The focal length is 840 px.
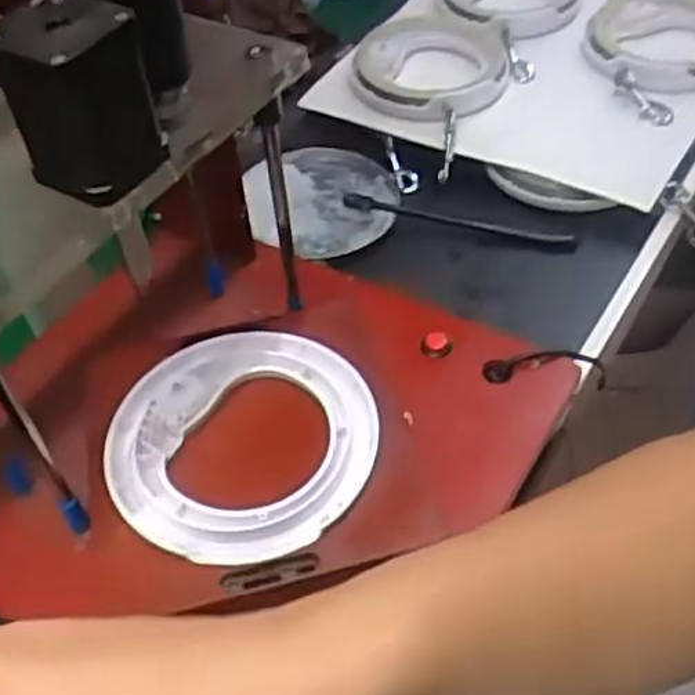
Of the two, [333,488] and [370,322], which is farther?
[370,322]

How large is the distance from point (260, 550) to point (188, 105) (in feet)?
0.655

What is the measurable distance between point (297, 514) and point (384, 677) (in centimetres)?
14.3

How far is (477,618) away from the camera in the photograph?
277 mm

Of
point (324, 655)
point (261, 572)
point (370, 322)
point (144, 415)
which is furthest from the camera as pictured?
point (370, 322)

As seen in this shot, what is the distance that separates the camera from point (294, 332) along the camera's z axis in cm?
47.4

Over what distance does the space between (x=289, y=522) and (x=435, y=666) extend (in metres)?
0.139

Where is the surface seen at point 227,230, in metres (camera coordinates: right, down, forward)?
(-0.079, -0.077, 0.549)

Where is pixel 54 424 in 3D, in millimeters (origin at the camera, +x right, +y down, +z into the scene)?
(-164, 43, 470)

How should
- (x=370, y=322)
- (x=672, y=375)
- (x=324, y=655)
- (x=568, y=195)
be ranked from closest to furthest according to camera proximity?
1. (x=324, y=655)
2. (x=370, y=322)
3. (x=568, y=195)
4. (x=672, y=375)

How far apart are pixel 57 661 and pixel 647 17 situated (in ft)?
2.401

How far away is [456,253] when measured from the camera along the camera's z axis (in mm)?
617

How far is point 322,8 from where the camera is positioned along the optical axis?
3.098 ft

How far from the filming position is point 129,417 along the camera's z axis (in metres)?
0.432

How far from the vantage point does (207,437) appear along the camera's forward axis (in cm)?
43.2

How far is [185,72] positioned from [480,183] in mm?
354

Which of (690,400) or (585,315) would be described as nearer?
(585,315)

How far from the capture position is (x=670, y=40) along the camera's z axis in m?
0.735

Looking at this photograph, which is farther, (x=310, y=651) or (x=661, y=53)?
(x=661, y=53)

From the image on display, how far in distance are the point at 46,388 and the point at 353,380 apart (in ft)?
0.596

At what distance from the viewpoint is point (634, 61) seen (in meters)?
0.681

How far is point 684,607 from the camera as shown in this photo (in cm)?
31.5

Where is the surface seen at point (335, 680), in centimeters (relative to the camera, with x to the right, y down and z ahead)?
(-0.4, 9.6, 24.6)
